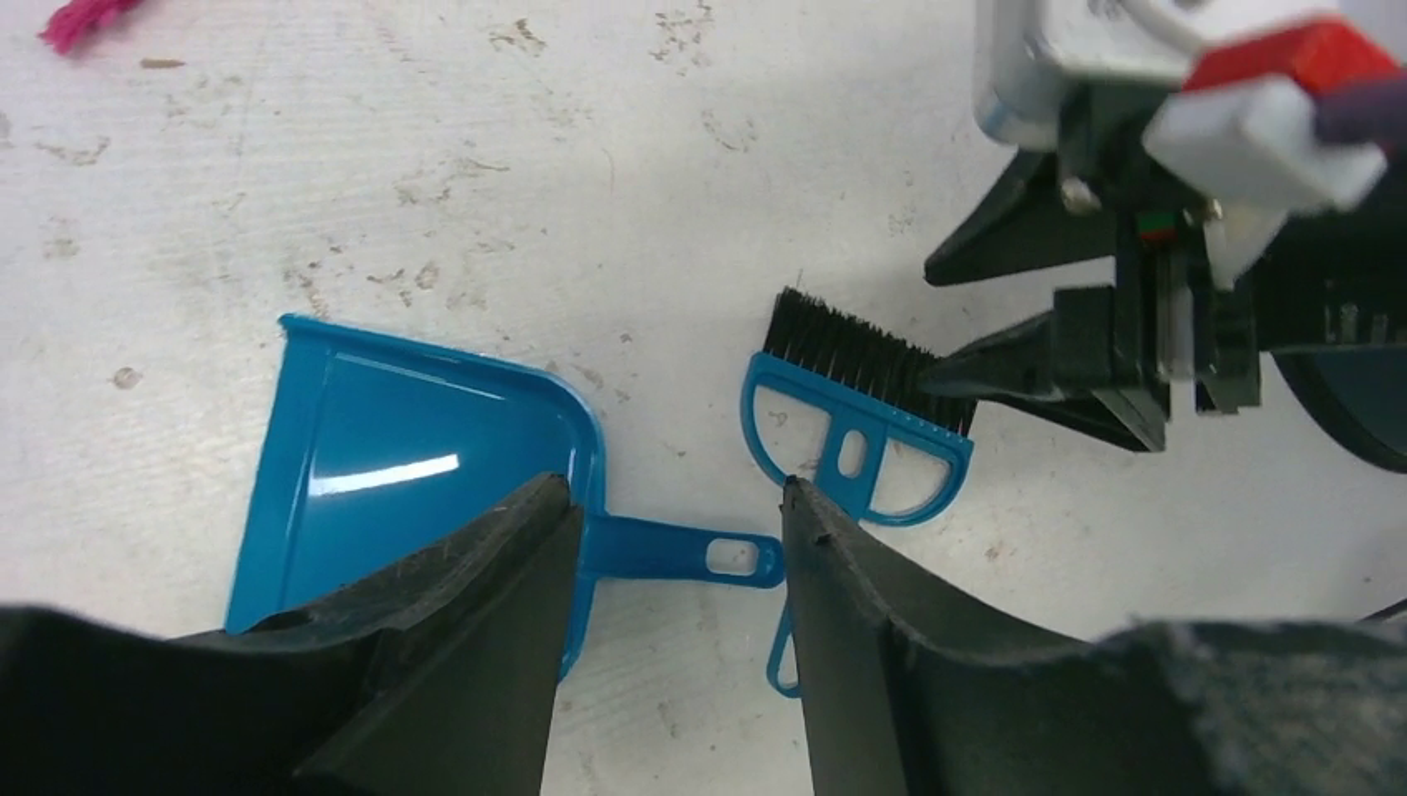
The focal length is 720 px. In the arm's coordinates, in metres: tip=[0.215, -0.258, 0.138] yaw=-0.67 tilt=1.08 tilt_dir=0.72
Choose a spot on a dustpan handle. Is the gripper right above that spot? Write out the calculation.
Dustpan handle: at (642, 551)
Going straight down, the gripper lands at: (579, 505)
Error right in the image ≈ 0.021 m
Error up in the image ≈ -0.017 m
Image right, in the arm's axes = (cos(yaw), sin(yaw)) = (cos(-0.67), sin(-0.67)) = (0.784, -0.621)
Image up, in the arm's axes = (-sin(yaw), cos(yaw)) = (0.621, 0.784)
Move = error right × image right + error up × image up = 0.021 × (0.784, -0.621) + (-0.017) × (0.621, 0.784) = (0.006, -0.026) m
New position = tip + move = (0.215, -0.258) + (0.006, -0.026) = (0.221, -0.284) m
Length of the move = √(0.006² + (-0.026)²) = 0.027 m
Lined up (within 0.02 m)? 0.027 ≥ 0.02, so no
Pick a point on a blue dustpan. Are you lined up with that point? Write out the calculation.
Blue dustpan: at (417, 427)
Going straight down, the gripper lands at: (579, 505)
Error right in the image ≈ -0.059 m
Error up in the image ≈ 0.026 m
Image right, in the arm's axes = (cos(yaw), sin(yaw)) = (cos(-0.67), sin(-0.67)) = (0.784, -0.621)
Image up, in the arm's axes = (-sin(yaw), cos(yaw)) = (0.621, 0.784)
Move = error right × image right + error up × image up = -0.059 × (0.784, -0.621) + 0.026 × (0.621, 0.784) = (-0.030, 0.057) m
New position = tip + move = (0.215, -0.258) + (-0.030, 0.057) = (0.185, -0.201) m
Length of the move = √((-0.030)² + 0.057²) = 0.064 m
Lined up (within 0.02 m)? 0.064 ≥ 0.02, so no
